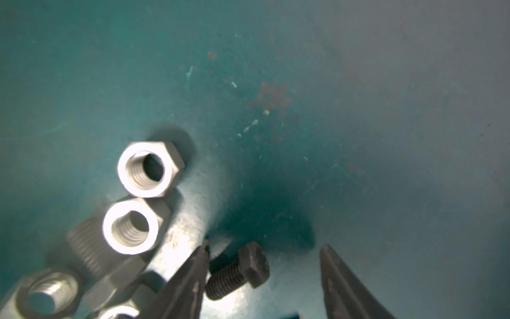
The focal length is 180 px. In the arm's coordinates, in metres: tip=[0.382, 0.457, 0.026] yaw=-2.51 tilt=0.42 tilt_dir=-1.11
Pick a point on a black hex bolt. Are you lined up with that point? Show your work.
Black hex bolt: at (248, 269)
Spot straight below the gripper: (259, 256)
Offset right in the image ≈ -0.006 m
Offset up in the image ≈ 0.001 m
Image right, in the arm's axes = (cos(yaw), sin(yaw)) = (cos(-2.51), sin(-2.51)) = (-0.807, -0.590)
Image up, in the arm's axes = (-sin(yaw), cos(yaw)) = (0.590, -0.807)
Move = offset right × image right + offset up × image up = -0.006 × (-0.807, -0.590) + 0.001 × (0.590, -0.807) = (0.005, 0.003) m
Target = tip + move = (0.382, 0.457) + (0.005, 0.003) = (0.387, 0.460) m
Length of the move = √(0.005² + 0.003²) = 0.006 m
Lined up (within 0.02 m)? 0.006 < 0.02, so yes
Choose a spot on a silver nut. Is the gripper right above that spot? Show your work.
Silver nut: at (140, 185)
Spot straight below the gripper: (259, 256)
Offset right in the image ≈ -0.057 m
Offset up in the image ≈ 0.038 m
Image right, in the arm's axes = (cos(yaw), sin(yaw)) = (cos(-2.51), sin(-2.51)) = (-0.807, -0.590)
Image up, in the arm's axes = (-sin(yaw), cos(yaw)) = (0.590, -0.807)
Move = offset right × image right + offset up × image up = -0.057 × (-0.807, -0.590) + 0.038 × (0.590, -0.807) = (0.068, 0.003) m
Target = tip + move = (0.382, 0.457) + (0.068, 0.003) = (0.450, 0.460) m
Length of the move = √(0.068² + 0.003²) = 0.068 m
Lined up (within 0.02 m)? 0.068 ≥ 0.02, so no
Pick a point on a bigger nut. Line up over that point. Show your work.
Bigger nut: at (54, 282)
Spot straight below the gripper: (259, 256)
Offset right in the image ≈ -0.101 m
Offset up in the image ≈ -0.007 m
Image right, in the arm's axes = (cos(yaw), sin(yaw)) = (cos(-2.51), sin(-2.51)) = (-0.807, -0.590)
Image up, in the arm's axes = (-sin(yaw), cos(yaw)) = (0.590, -0.807)
Move = offset right × image right + offset up × image up = -0.101 × (-0.807, -0.590) + (-0.007) × (0.590, -0.807) = (0.077, 0.065) m
Target = tip + move = (0.382, 0.457) + (0.077, 0.065) = (0.459, 0.522) m
Length of the move = √(0.077² + 0.065²) = 0.101 m
Lined up before moving (within 0.02 m)? 0.101 ≥ 0.02, so no
